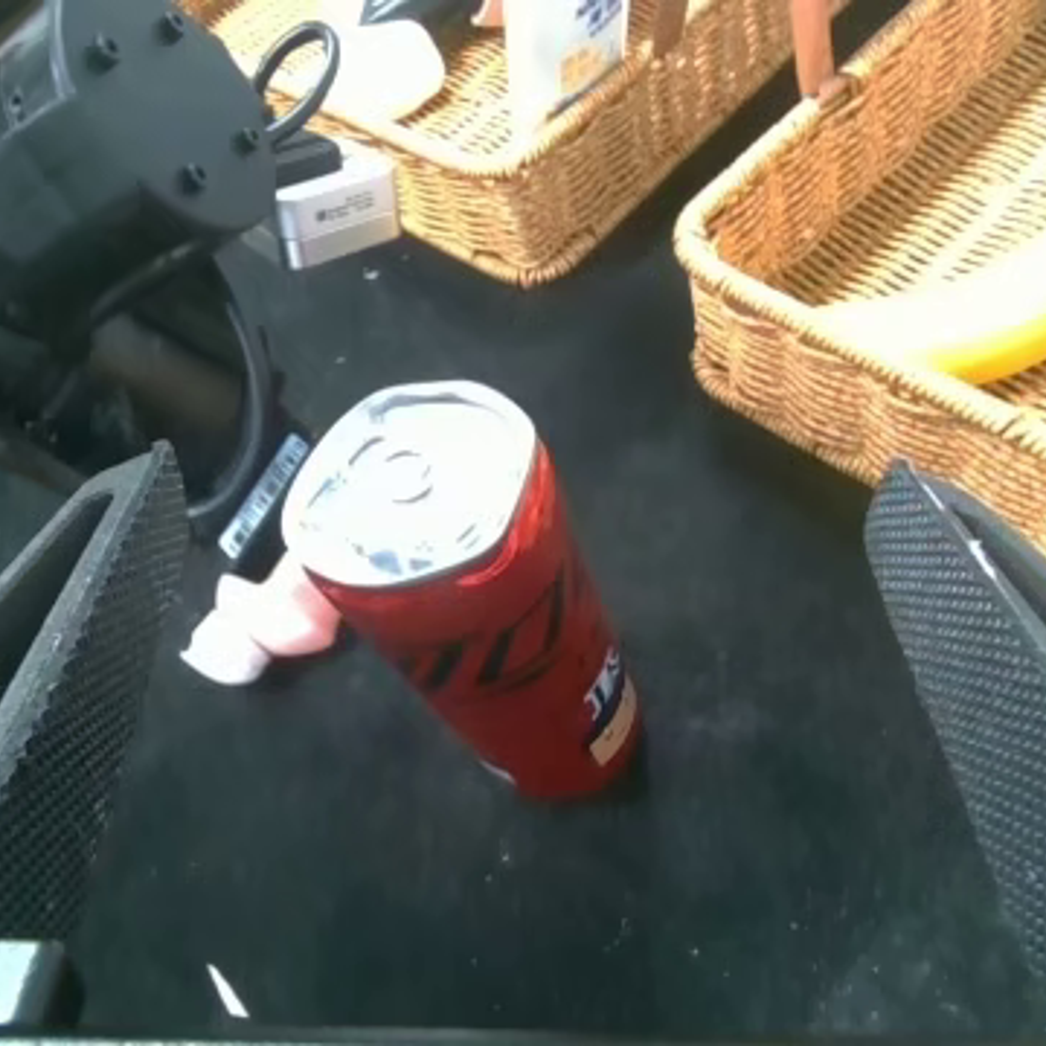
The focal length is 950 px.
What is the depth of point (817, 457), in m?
0.340
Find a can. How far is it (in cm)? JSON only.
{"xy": [425, 533], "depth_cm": 19.3}
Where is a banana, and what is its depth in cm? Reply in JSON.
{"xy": [980, 323], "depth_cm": 30.5}
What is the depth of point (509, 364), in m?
0.408
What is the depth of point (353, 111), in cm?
42.7
